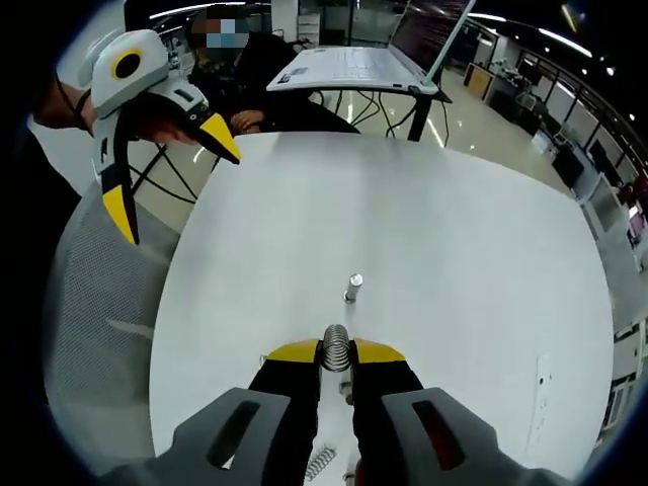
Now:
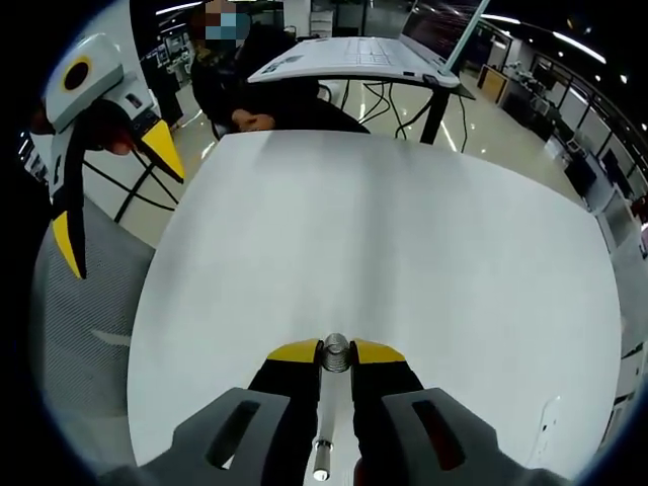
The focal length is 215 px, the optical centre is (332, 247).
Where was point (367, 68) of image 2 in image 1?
[363, 81]
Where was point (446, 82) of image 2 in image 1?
[427, 91]
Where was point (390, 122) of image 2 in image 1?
[380, 123]
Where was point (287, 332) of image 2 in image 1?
[309, 295]
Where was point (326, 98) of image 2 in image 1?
[318, 101]
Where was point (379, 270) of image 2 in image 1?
[380, 243]
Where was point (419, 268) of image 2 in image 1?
[413, 241]
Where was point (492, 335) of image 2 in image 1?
[480, 295]
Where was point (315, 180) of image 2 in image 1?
[322, 175]
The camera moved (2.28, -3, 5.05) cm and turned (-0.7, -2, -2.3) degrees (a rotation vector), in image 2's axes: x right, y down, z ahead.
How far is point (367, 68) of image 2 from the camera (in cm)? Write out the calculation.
Same point in image 1: (363, 81)
Lens distortion: too large to triangulate
Depth ≈ 18.4 cm
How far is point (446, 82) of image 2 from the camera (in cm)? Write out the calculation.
Same point in image 1: (427, 91)
Lens distortion: too large to triangulate
Depth ≈ 16.8 cm
